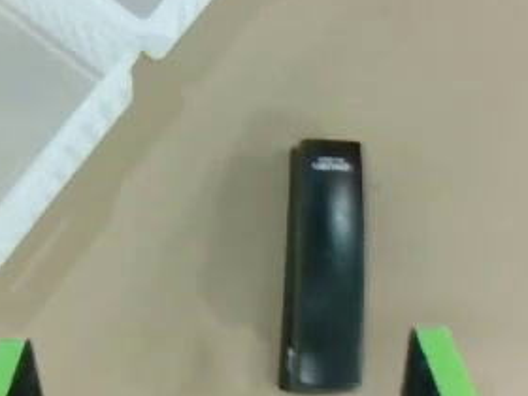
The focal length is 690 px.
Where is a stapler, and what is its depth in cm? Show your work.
Location: (323, 289)
Opposite edges: (319, 394), (332, 139)
Size in pixels = √((332 - 319)² + (394 - 139)²) = 255 px
True size ≈ 11.1 cm
Distance from the camera = focal length × true size / size in pixels = 690 × 11.1 / 255 = 30.0 cm
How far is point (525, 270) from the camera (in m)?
0.32
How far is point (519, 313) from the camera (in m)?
0.32
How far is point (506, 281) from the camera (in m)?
0.32
